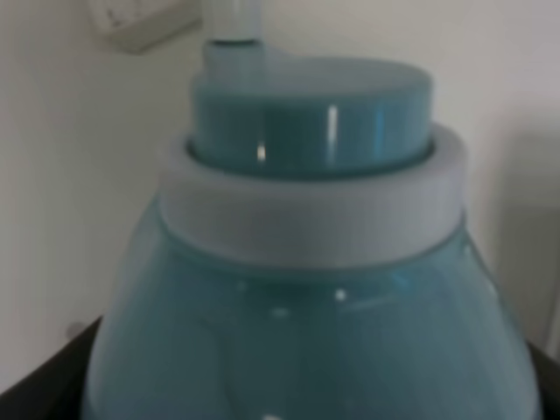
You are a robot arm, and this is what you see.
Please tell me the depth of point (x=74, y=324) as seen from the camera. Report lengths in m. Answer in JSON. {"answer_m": 0.272}
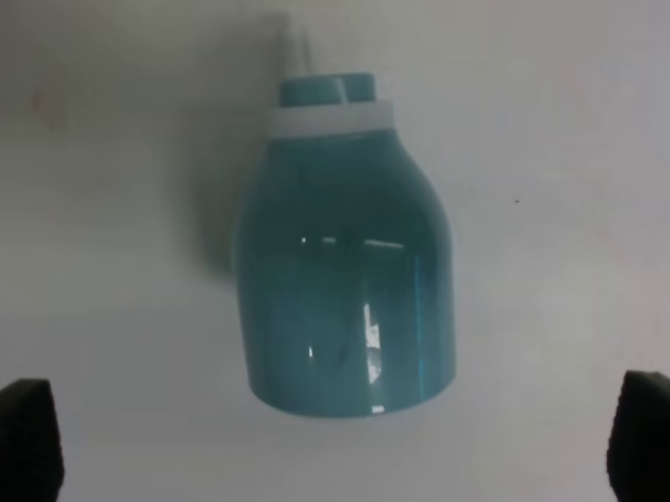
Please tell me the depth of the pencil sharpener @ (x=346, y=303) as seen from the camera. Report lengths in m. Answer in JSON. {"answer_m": 0.157}
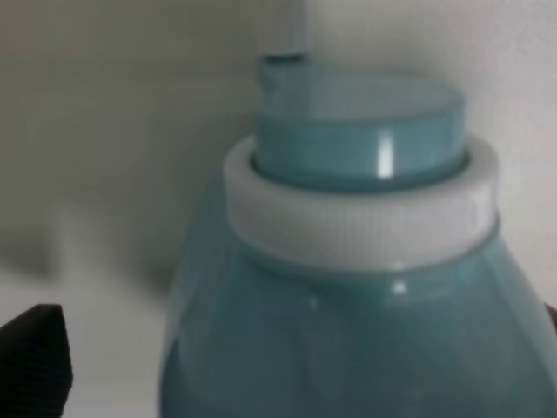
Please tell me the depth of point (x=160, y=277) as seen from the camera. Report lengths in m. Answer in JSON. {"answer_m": 0.139}
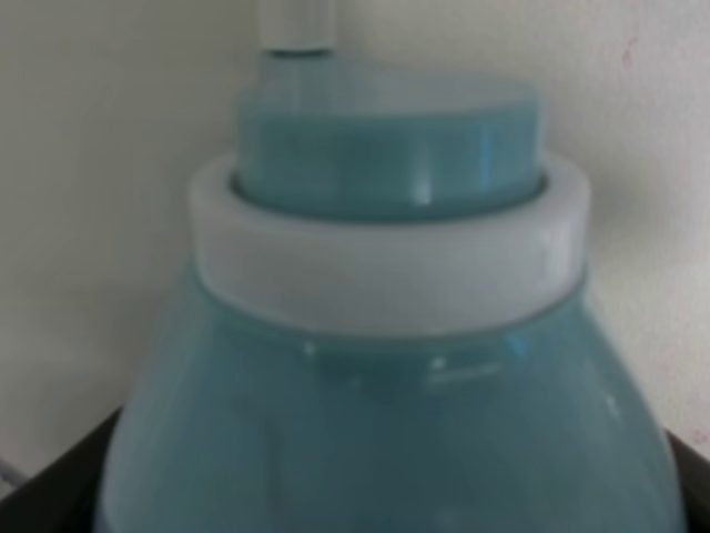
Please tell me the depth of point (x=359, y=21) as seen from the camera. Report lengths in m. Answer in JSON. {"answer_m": 0.117}
